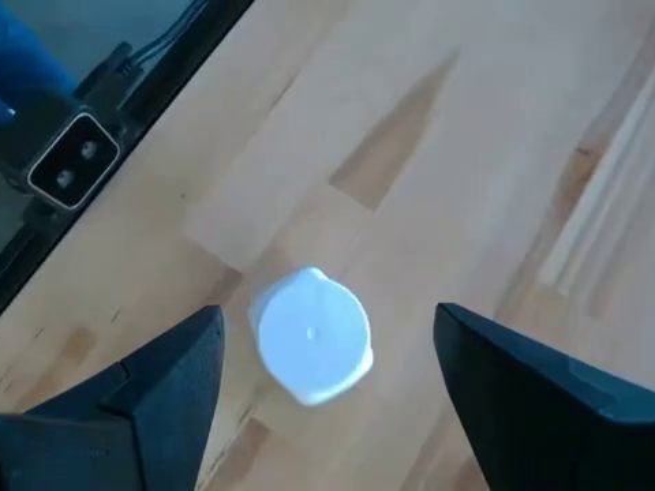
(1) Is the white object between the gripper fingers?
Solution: Yes, it's between them.
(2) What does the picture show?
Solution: A round white object with small protruding tabs sits on a wooden surface between two dark gripper fingers, with a small black device with two lenses at the upper left.
(3) Is the point at (506, 460) less than 5 centimetres out from the lens?
Solution: no
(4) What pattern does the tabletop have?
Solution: Wood grain in joined planks
